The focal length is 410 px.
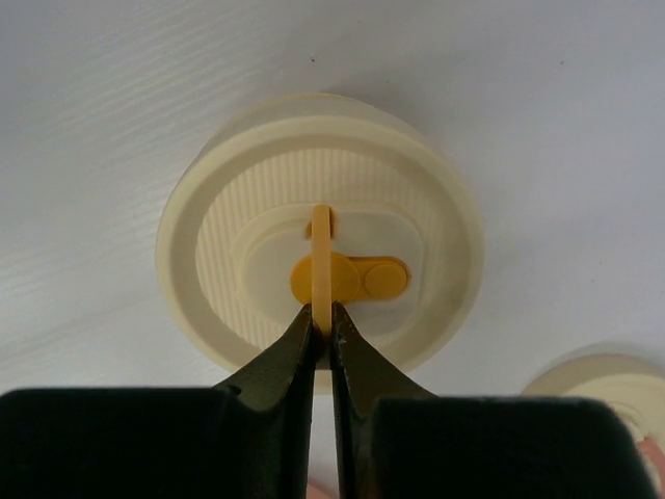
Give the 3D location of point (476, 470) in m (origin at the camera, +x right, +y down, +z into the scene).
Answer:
(0.011, 0.016, 0.030)

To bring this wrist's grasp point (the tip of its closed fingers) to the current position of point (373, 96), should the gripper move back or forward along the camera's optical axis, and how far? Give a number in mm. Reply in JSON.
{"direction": "forward", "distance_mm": 52}

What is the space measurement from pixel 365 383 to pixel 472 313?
6.71 inches

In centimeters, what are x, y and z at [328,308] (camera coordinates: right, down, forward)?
(-0.1, 1.7, 12.8)

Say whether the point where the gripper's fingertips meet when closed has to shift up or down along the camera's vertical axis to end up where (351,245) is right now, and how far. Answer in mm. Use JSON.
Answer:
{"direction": "up", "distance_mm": 23}

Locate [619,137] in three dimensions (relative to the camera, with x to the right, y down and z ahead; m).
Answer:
(0.149, -0.060, 0.209)

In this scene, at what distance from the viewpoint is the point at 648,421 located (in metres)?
0.236

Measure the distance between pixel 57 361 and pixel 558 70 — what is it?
31.4 cm

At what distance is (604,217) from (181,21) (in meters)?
0.239

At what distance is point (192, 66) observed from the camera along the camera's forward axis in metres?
0.196

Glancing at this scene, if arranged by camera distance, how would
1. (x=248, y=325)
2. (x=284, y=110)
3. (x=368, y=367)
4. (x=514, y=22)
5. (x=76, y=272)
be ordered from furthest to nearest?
(x=76, y=272)
(x=514, y=22)
(x=248, y=325)
(x=284, y=110)
(x=368, y=367)

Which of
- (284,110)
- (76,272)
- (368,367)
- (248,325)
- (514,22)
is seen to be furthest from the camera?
(76,272)

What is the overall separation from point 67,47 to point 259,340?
0.168 metres

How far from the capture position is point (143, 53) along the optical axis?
19.4 centimetres

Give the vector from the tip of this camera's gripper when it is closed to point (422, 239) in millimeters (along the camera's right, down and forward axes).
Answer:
(37, -25, 1)

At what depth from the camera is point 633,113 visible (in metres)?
0.206

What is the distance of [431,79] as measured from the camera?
0.199m

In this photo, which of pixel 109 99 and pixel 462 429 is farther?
pixel 109 99

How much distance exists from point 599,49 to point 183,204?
20.9cm

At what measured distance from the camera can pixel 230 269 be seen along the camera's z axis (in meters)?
0.151

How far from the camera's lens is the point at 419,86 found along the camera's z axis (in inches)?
7.88

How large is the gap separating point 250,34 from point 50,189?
13.0 centimetres

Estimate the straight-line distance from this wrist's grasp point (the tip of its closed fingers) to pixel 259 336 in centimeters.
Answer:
3.1

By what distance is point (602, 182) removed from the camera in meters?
0.214

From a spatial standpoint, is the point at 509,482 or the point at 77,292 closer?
the point at 509,482

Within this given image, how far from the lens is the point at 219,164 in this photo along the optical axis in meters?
0.133

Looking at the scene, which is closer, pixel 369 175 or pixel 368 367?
pixel 368 367
